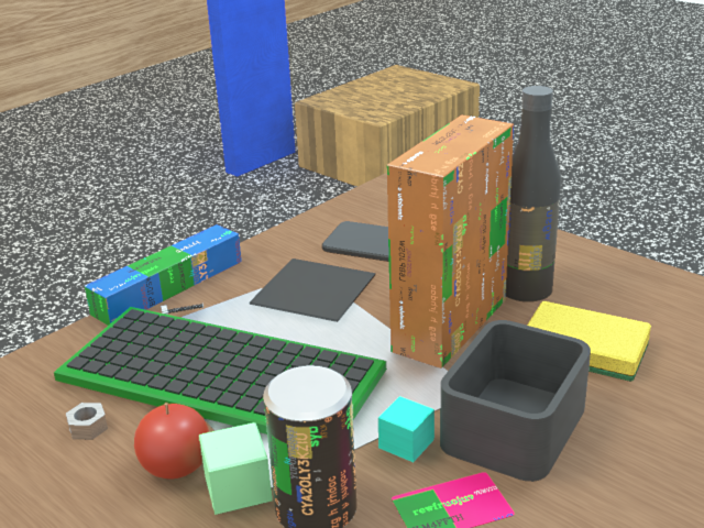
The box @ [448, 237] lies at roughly 33.5 in from the camera.
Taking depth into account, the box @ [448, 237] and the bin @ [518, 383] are 6.3 in apart.
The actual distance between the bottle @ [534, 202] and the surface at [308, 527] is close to 16.8 in.
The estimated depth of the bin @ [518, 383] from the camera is 34.9 in.
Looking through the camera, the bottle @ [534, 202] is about 37.9 in away.
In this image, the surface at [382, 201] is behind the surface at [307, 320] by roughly 10.3 in.
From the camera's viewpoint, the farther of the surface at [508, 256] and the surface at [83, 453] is the surface at [508, 256].
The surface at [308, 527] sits 28.2 in from the camera.
